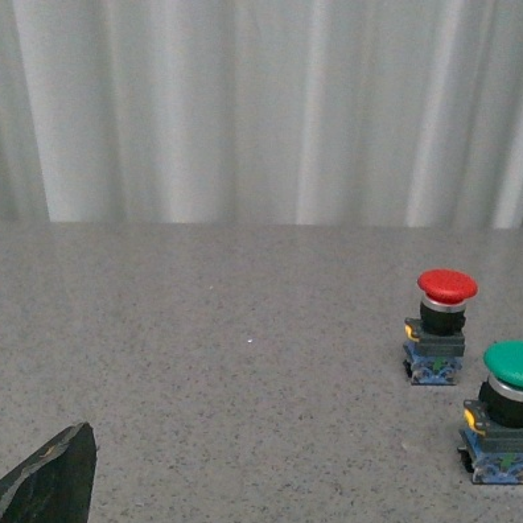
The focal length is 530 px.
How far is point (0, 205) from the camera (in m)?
0.680
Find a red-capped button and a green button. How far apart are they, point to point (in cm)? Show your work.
Red-capped button: at (445, 287), depth ≈ 34.0 cm
Green button: at (522, 363), depth ≈ 26.6 cm
Difference in the image plane ≈ 4.6 cm
Depth difference = 34.0 − 26.6 = 7.4 cm
Straight-line distance = √(difference in the image plane² + depth difference²) = √(4.6² + 7.4²) = 8.7 cm
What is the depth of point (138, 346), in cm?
41.6
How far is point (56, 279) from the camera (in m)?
0.526
